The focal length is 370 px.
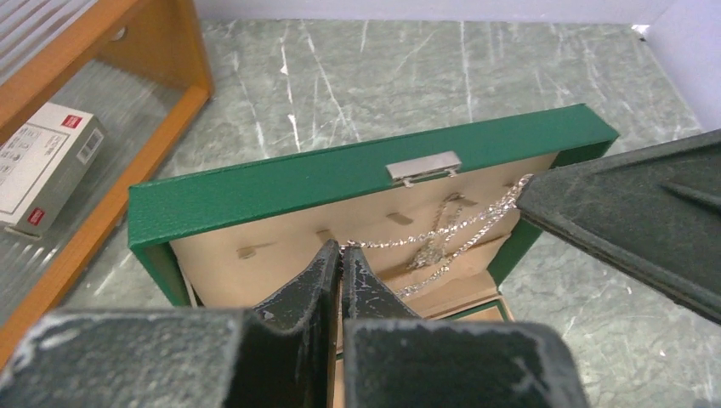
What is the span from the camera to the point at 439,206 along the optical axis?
21.6cm

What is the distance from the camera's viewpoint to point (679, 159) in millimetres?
94

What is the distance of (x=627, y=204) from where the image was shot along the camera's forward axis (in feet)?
0.325

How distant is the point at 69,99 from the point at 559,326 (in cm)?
55.9

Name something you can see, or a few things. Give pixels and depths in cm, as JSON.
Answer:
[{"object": "white carton", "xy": [47, 161], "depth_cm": 30.0}]

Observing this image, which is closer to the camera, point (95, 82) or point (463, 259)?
point (463, 259)

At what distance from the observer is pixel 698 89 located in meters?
0.594

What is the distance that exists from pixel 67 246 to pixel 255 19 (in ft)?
1.151

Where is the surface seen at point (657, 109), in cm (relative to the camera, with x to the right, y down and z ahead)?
(45.0, -14.7, 54.8)

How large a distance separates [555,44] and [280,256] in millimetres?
585

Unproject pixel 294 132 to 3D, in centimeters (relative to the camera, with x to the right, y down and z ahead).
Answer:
(-7.4, -8.4, 41.8)

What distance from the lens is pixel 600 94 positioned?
21.19 inches

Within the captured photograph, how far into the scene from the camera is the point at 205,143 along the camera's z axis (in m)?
0.393

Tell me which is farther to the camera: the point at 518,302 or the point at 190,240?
the point at 518,302

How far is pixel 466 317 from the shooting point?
0.302 m

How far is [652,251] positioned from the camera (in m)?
0.094

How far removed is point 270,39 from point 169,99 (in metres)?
0.151

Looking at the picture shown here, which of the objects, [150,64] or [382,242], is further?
[150,64]
